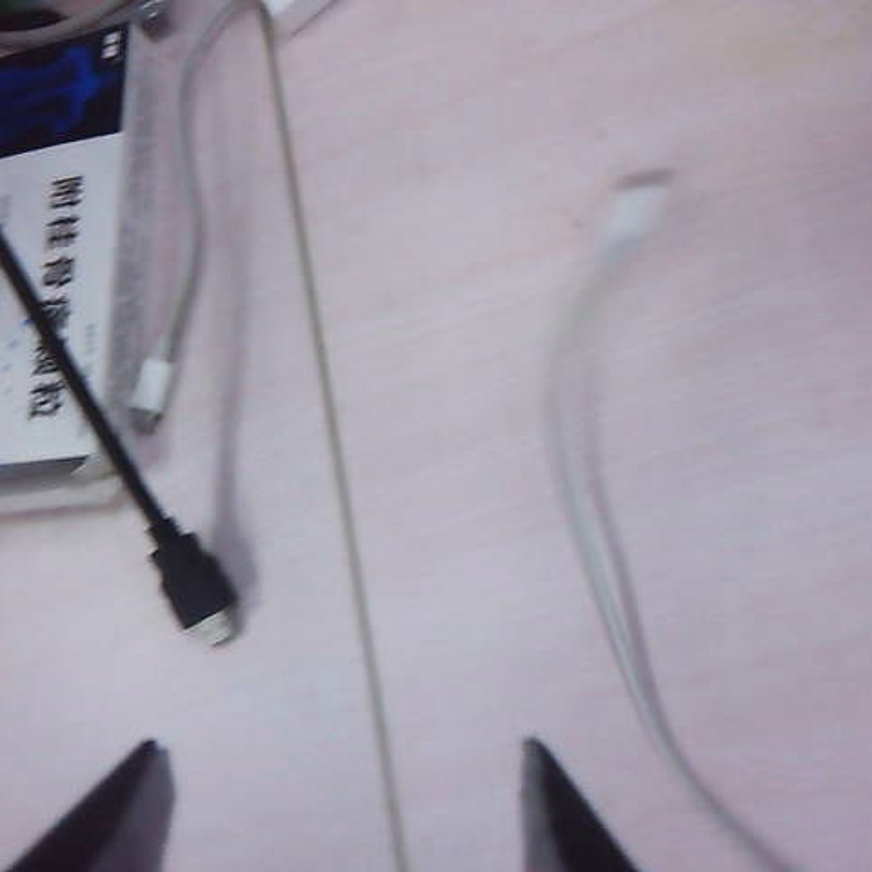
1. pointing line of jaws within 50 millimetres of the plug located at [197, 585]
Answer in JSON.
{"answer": false}
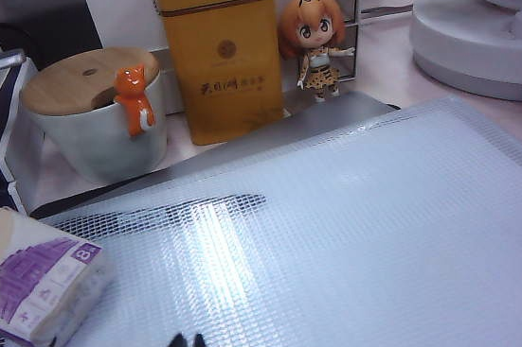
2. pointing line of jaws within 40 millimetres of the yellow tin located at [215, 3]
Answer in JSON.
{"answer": true}
